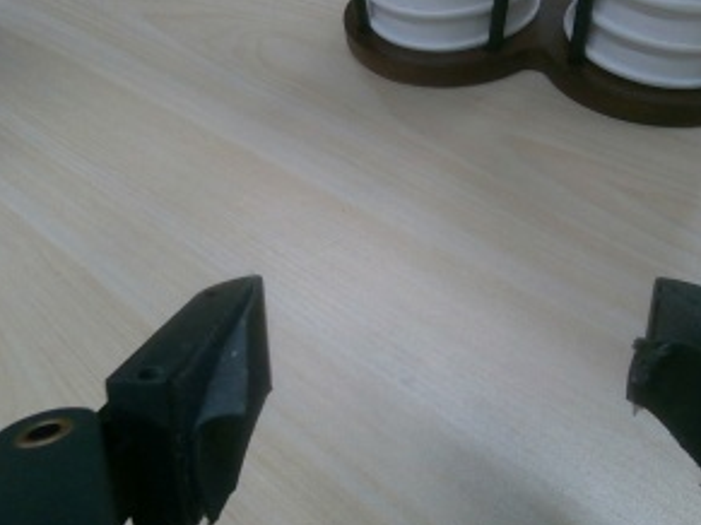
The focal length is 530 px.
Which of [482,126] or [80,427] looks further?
[482,126]

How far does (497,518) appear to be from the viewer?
13.0 cm

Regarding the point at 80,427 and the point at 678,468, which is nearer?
the point at 80,427

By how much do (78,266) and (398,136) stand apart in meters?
0.137

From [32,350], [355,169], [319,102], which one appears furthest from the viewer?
[319,102]

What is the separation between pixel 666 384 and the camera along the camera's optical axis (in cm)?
8.5

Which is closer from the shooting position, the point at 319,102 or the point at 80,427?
the point at 80,427

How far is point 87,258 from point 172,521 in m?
0.163

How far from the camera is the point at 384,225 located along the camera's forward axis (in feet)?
0.647

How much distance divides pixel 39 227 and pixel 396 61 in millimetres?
167

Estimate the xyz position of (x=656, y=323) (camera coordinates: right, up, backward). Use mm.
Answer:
(56, -11, -90)

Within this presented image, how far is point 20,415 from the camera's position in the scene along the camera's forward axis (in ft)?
0.566

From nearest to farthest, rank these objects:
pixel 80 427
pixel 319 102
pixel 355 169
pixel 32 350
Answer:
pixel 80 427, pixel 32 350, pixel 355 169, pixel 319 102

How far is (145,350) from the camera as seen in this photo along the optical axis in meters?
0.074

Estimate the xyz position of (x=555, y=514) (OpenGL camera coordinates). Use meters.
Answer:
(0.052, -0.064, -0.127)

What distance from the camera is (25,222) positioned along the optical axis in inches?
9.03

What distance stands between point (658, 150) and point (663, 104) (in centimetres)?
1.8

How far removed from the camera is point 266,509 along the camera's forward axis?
5.59 inches

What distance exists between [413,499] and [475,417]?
0.028 meters

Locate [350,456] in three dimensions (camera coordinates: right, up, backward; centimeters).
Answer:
(0.0, -5.4, -14.6)

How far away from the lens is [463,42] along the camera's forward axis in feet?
0.755

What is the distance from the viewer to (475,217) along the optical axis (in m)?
0.192

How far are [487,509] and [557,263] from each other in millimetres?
84
